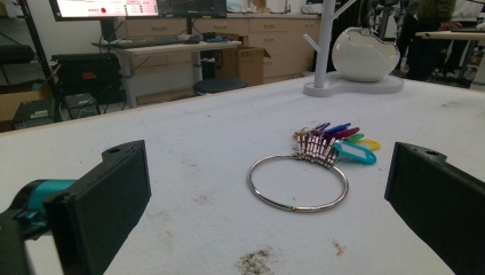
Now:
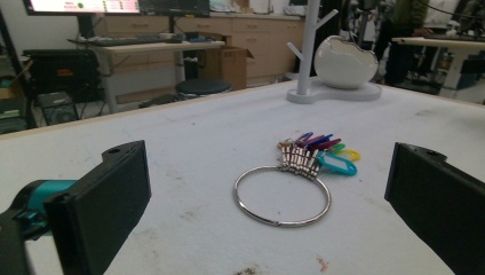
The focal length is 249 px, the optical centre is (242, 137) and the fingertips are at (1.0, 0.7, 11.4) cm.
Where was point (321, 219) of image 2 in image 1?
[337, 205]
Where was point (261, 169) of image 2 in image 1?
[275, 157]
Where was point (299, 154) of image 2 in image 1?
[315, 142]
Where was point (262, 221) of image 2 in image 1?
[276, 206]
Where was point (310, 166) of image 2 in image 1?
[327, 154]
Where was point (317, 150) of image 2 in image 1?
[334, 139]
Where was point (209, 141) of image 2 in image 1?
[224, 132]
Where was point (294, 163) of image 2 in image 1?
[310, 151]
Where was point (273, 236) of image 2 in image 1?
[288, 220]
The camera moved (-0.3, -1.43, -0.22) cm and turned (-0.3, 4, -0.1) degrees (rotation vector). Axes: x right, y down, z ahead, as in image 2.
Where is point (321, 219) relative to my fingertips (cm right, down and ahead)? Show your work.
Match in image 1: (337, 205)
Lens distortion: small
Without the rotation = (337, 205) rotated by (0.3, -4, 0.1) degrees = (317, 202)
Shift in y = 202 - 219 = -17 px
Pixels from centre = 202 - 137 = 65 px
Depth = (focal length × move down - pixels from centre × move ahead) / shift = (249 × (-1.43) - 65 × (-0.22)) / (-17) = (-356.07 - (-14.3)) / (-17) = -341.77 / (-17) = 20.1 cm
Right of the camera = (x - centre x) × depth / focal length = (321 - 242) × 20.1 / 249 = 6.4 cm
Down from the camera = (y - centre y) × depth / focal length = (219 - 137) × 20.1 / 249 = 6.6 cm
Offset = (right, down, depth) - fingertips = (6.4, 6.6, 20.1) - (1.0, 0.7, 11.4) = (5.4, 5.9, 8.7) cm
If I closed now, would that point be between the fingertips? no
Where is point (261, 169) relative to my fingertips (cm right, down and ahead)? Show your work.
Match in image 1: (275, 157)
Lens distortion: small
Without the rotation = (275, 157) rotated by (0.3, -4, 0.1) degrees = (257, 156)
Shift in y = 156 - 169 = -13 px
Pixels from centre = 156 - 137 = 19 px
Depth = (focal length × move down - pixels from centre × move ahead) / shift = (249 × (-1.43) - 19 × (-0.22)) / (-13) = (-356.07 - (-4.18)) / (-13) = -351.89 / (-13) = 27.1 cm
Right of the camera = (x - centre x) × depth / focal length = (261 - 242) × 27.1 / 249 = 2.1 cm
Down from the camera = (y - centre y) × depth / focal length = (169 - 137) × 27.1 / 249 = 3.5 cm
Offset = (right, down, depth) - fingertips = (2.1, 3.5, 27.1) - (1.0, 0.7, 11.4) = (1.1, 2.8, 15.7) cm
If I closed now, would that point be between the fingertips? no
